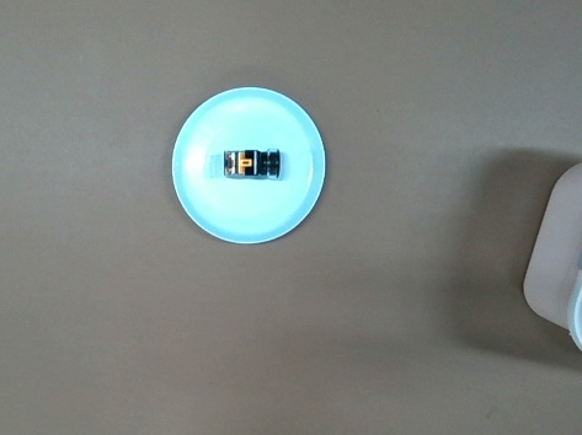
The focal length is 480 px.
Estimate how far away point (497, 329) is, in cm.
61.2
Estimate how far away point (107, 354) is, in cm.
64.8
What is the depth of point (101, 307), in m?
0.637
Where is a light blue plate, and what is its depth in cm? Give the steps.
Pixel: (250, 209)
Endpoints: (249, 87), (249, 242)
Size in the image = 242 - 87 = 155 px
Physical size ≈ 18.5 cm
Distance = focal length * physical size / size in the image = 480 * 18.5 / 155 = 57.3 cm
